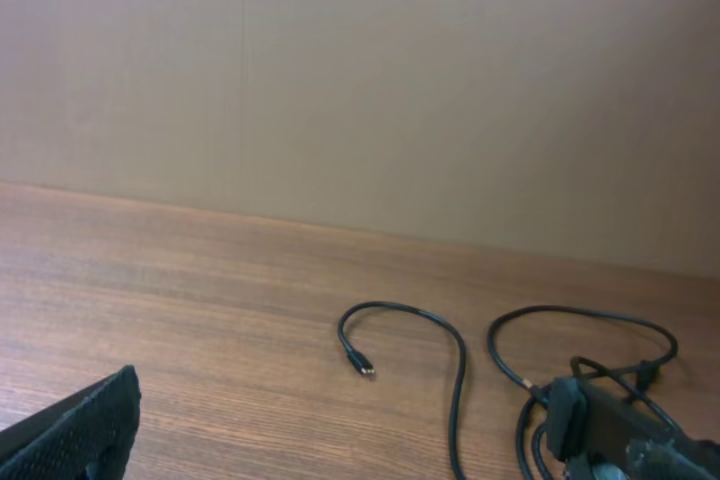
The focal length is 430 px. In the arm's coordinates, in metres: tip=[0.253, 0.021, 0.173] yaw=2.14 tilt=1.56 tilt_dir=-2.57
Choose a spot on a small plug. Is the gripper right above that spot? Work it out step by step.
Small plug: pixel (359, 360)
Where the gripper would land: below the image
Error right in the image ≈ 0.024 m
Error up in the image ≈ 0.225 m
Image right, in the arm's axes = (cos(yaw), sin(yaw)) = (cos(2.14), sin(2.14)) = (-0.539, 0.842)
Image up, in the arm's axes = (-sin(yaw), cos(yaw)) = (-0.842, -0.539)
Move = error right × image right + error up × image up = 0.024 × (-0.539, 0.842) + 0.225 × (-0.842, -0.539) = (-0.202, -0.101) m
New position = tip + move = (0.253, 0.021) + (-0.202, -0.101) = (0.051, -0.080) m
Distance to move = √((-0.202)² + (-0.101)²) = 0.226 m
Lined up (within 0.02 m)? 0.226 ≥ 0.02, so no
